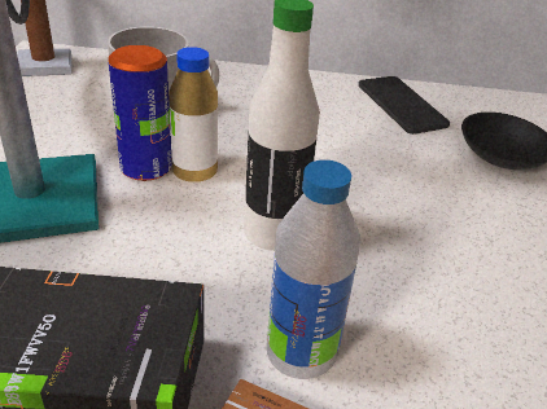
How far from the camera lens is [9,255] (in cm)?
52.3

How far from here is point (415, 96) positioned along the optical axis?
79.0cm

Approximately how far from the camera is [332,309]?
392 mm

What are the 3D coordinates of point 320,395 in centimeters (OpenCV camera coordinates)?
(3.6, 14.1, 42.7)

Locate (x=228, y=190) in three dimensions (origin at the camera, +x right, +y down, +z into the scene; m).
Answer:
(-0.046, -0.015, 0.609)

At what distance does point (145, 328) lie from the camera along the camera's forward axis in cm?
38.9

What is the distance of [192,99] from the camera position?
21.84 inches

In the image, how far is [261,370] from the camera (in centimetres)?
44.2

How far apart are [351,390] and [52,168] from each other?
1.213ft

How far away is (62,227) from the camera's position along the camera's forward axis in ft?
1.767

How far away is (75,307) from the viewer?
1.313 ft
